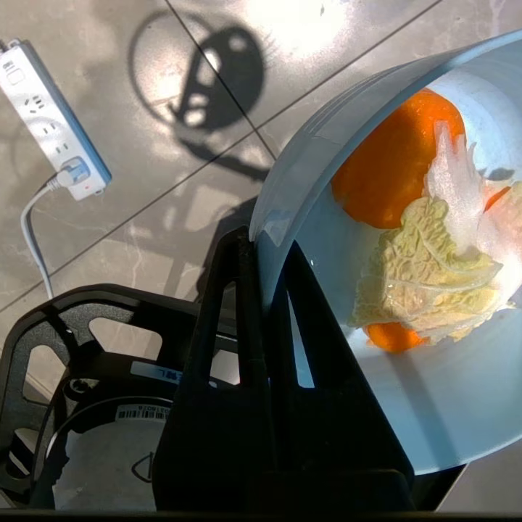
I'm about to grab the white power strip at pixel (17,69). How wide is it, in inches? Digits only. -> 2.4
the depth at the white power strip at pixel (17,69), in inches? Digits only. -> 23.5
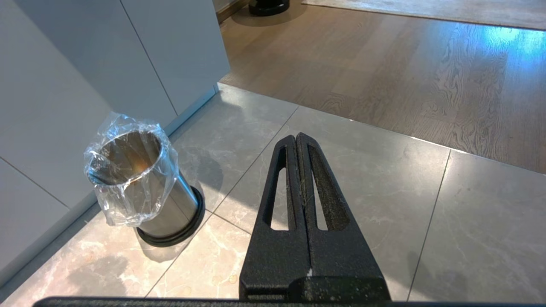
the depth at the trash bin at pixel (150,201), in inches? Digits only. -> 25.8
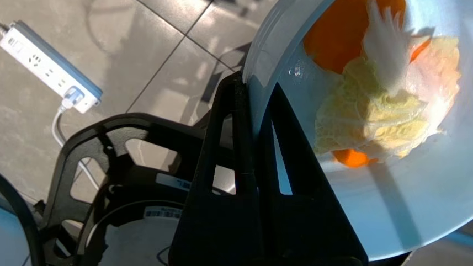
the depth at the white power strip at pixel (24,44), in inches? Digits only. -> 26.5
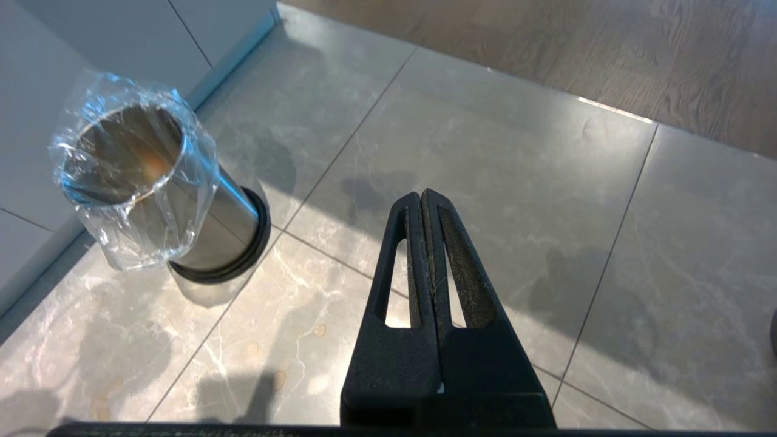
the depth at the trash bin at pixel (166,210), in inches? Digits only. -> 21.8
